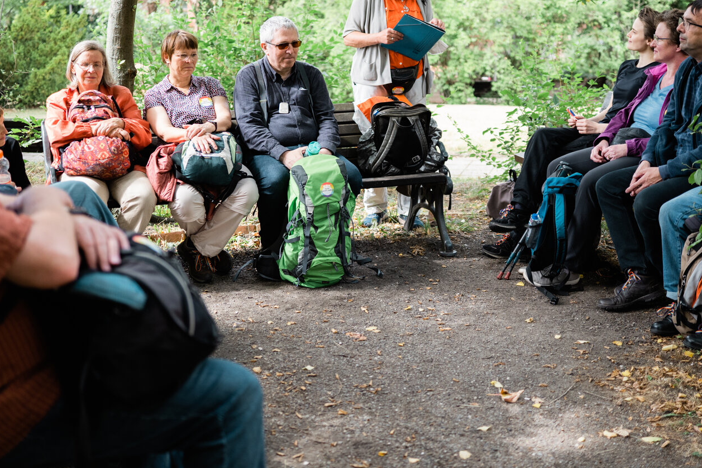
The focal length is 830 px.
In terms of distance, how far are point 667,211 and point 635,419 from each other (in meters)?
1.48

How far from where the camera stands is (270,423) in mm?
3599

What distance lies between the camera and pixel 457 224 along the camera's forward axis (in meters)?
7.28

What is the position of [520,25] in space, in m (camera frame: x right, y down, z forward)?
(3.79, -4.67, 18.42)

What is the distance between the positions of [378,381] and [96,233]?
2.31m

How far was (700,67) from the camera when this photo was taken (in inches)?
191

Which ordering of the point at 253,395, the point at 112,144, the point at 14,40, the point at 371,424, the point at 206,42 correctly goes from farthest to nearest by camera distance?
the point at 14,40
the point at 206,42
the point at 112,144
the point at 371,424
the point at 253,395

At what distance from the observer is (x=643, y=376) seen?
13.4ft

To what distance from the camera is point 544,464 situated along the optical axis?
3.29 m

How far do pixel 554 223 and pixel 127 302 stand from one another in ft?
13.3

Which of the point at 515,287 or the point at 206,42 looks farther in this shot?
the point at 206,42

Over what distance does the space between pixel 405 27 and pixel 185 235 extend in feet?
7.47

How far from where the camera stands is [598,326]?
4787 mm

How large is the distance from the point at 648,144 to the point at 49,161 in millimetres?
3829

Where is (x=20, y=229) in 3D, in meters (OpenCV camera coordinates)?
(-0.72, -0.01, 1.80)

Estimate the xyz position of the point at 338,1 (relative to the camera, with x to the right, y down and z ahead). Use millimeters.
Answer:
(-292, -5261, 18564)

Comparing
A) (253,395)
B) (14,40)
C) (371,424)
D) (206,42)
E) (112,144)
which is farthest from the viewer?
(14,40)

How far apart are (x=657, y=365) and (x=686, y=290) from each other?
0.48 m

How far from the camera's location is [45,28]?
57.8 feet

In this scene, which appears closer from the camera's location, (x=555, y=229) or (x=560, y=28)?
(x=555, y=229)

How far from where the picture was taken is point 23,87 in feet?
54.2

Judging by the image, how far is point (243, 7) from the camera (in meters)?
8.79

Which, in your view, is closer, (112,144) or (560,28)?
(112,144)
